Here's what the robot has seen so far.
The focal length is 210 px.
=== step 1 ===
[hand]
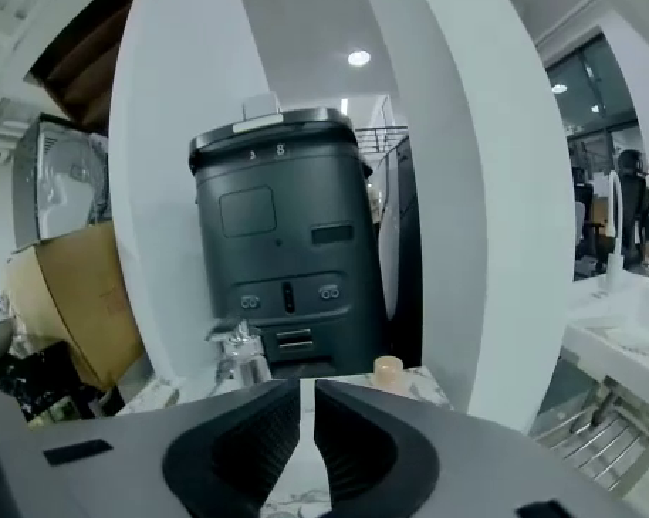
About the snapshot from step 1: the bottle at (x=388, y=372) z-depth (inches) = 8.4
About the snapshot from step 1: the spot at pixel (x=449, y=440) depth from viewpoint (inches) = 1.9
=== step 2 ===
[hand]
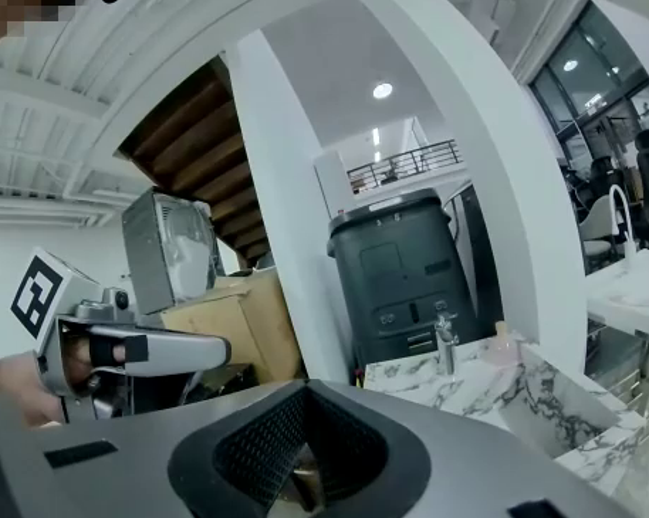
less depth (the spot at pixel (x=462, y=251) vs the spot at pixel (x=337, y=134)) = spot at pixel (x=462, y=251)
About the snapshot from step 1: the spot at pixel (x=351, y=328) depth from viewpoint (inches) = 24.1
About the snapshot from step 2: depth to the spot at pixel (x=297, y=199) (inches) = 45.8
